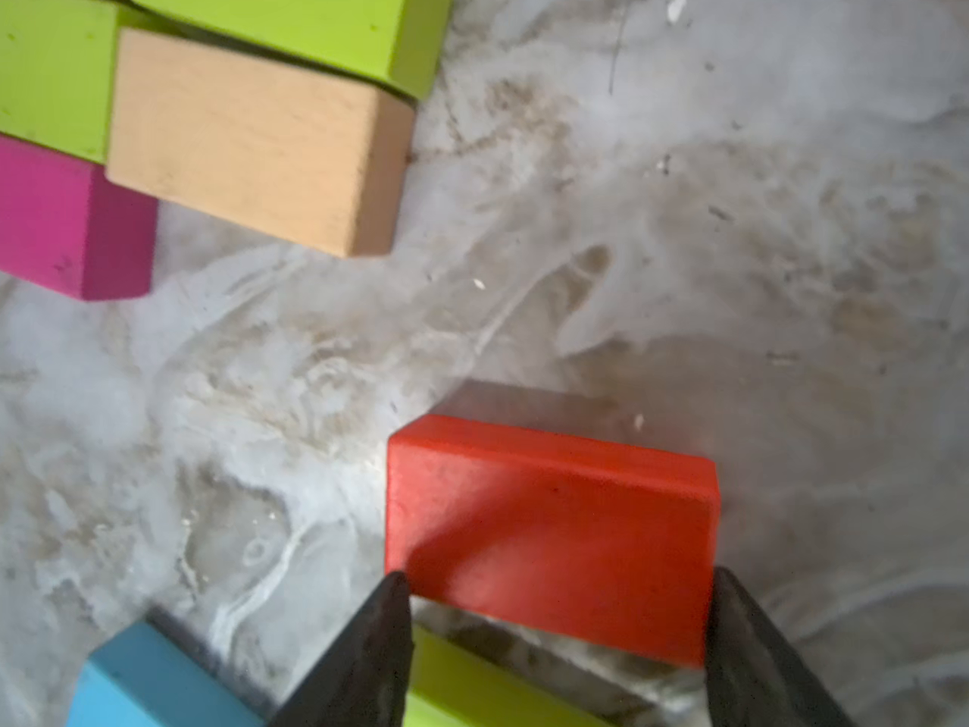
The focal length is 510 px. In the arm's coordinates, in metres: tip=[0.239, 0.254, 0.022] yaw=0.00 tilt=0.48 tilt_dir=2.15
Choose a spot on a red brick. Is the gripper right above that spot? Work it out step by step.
Red brick: pixel (551, 533)
Going straight down, the gripper lands at: (562, 599)
Gap right in the picture ≈ 0.000 m
Gap up in the picture ≈ 0.015 m
Picture right, in the arm's axes = (cos(yaw), sin(yaw)) = (cos(0.00), sin(0.00)) = (1.000, 0.000)
Picture up, in the arm's axes = (-sin(yaw), cos(yaw)) = (0.000, 1.000)
Move = gap right × picture right + gap up × picture up = 0.000 × (1.000, 0.000) + 0.015 × (0.000, 1.000) = (0.000, 0.015) m
Goal = tip + move = (0.239, 0.254) + (0.000, 0.015) = (0.239, 0.269) m
Length of the move = √(0.000² + 0.015²) = 0.015 m
Lined up (within 0.02 m)? 0.015 < 0.02, so yes
